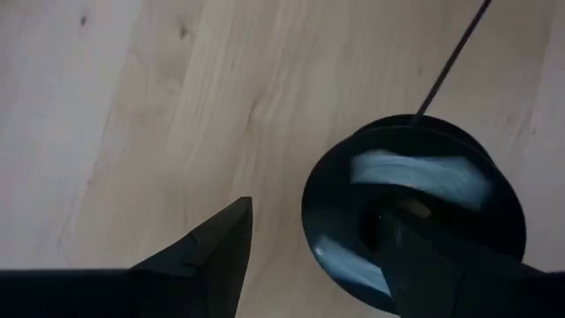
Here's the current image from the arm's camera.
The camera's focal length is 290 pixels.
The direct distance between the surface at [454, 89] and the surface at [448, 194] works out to 5.2 centimetres.
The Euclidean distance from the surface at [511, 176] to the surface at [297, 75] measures 10.1 centimetres.
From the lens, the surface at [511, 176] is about 11.7 centimetres away.
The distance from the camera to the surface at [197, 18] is 15.0 centimetres.
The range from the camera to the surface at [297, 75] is 13.7 centimetres.
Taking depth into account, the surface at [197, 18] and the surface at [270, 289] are 14.1 centimetres apart.
